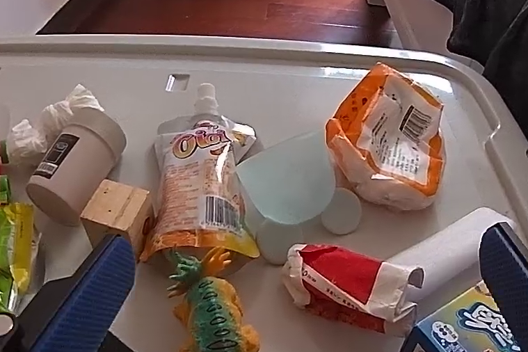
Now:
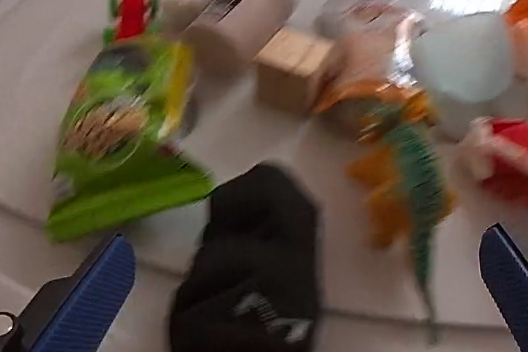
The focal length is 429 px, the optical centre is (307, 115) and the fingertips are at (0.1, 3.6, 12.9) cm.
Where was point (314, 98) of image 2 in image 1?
[139, 245]
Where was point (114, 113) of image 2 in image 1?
out of view
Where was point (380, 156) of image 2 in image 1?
[187, 310]
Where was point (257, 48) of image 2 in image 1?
[83, 203]
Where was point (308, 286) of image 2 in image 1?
out of view
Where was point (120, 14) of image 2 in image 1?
out of view
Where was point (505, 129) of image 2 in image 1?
[317, 258]
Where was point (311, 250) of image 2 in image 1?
out of view
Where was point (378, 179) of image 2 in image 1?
[188, 331]
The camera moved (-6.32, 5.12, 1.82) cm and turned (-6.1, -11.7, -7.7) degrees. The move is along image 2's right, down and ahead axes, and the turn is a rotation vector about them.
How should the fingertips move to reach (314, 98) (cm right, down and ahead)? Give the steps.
Match in image 1: (139, 245)
Lens distortion: too large to triangulate
Depth by eye ≈ 24.2 cm
Right of the camera = (x − centre x) × depth ÷ focal length = (314 − 307) × 24.2 ÷ 429 = 0.4 cm
Down from the camera = (y − centre y) × depth ÷ focal length = (98 − 115) × 24.2 ÷ 429 = -1.0 cm
From the fingertips = (right, down, depth) − fingertips = (0.4, -1.0, 24.2) − (0.1, 3.6, 12.9) = (0.3, -4.6, 11.3) cm
Between the fingers? no
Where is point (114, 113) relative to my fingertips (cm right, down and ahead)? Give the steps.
Match in image 1: out of view, so can't triangulate
Depth by eye ≈ 18.2 cm
Right of the camera ≈ -8.8 cm
Down from the camera ≈ -0.1 cm
From the fingertips = (right, down, depth) − fingertips = (-8.8, -0.1, 18.2) − (0.1, 3.6, 12.9) = (-8.9, -3.7, 5.3) cm
Between the fingers? no
